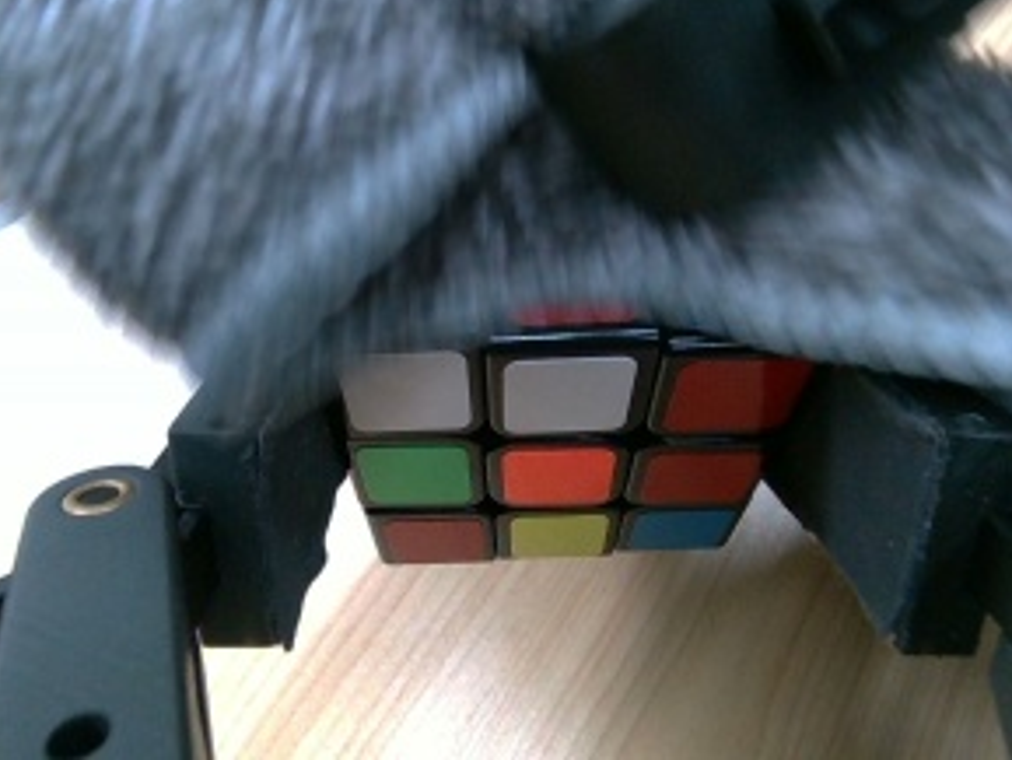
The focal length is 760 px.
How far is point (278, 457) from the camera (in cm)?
9.1
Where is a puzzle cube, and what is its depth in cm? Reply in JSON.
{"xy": [562, 453], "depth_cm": 11.6}
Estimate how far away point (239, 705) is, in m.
0.186
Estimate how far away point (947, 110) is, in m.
0.070
